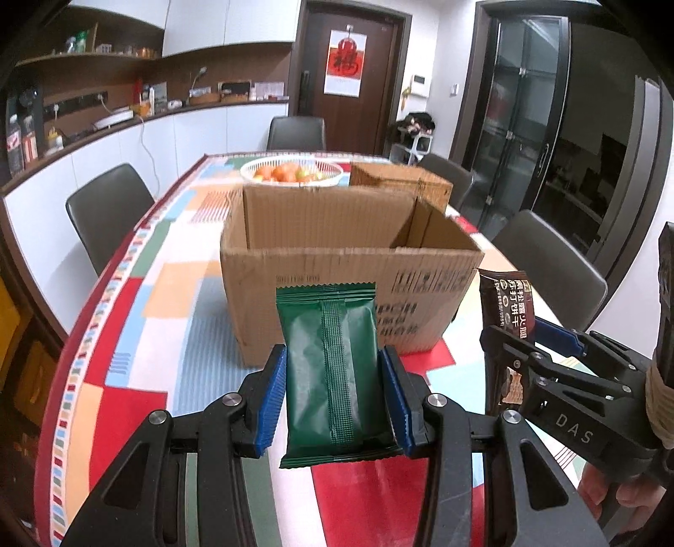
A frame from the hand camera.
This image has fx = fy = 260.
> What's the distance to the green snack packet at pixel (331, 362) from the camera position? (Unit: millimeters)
106 millimeters
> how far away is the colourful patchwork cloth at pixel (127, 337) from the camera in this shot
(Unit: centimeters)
25.7 centimeters
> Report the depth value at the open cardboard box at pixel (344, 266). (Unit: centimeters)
18.7 centimeters
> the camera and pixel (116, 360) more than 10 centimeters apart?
Yes
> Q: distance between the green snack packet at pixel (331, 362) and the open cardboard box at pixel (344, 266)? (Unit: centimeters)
9.3 centimeters
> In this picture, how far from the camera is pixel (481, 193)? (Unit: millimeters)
1566 millimeters
